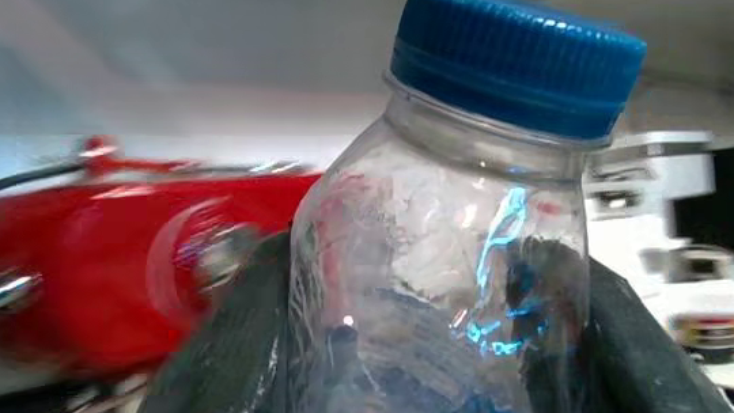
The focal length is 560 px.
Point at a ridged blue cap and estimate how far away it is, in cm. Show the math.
Location: (517, 57)
Edges: (398, 29), (628, 94)
Size in the image = sqrt((628 - 398)^2 + (94 - 29)^2) = 239 px
True size: about 2.8 cm
Depth = focal length * true size / size in the image = 560 * 2.8 / 239 = 6.6 cm
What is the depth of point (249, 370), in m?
0.061
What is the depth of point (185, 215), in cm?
29.5
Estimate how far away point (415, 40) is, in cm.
6.6
